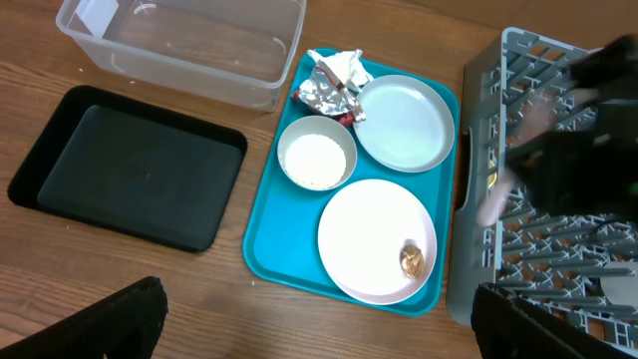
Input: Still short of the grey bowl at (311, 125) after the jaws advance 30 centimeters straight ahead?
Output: yes
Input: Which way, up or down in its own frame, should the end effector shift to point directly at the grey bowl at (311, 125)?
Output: down
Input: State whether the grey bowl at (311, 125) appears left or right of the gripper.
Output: left
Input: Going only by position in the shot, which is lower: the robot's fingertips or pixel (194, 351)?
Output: pixel (194, 351)
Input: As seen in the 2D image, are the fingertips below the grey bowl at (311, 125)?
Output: yes
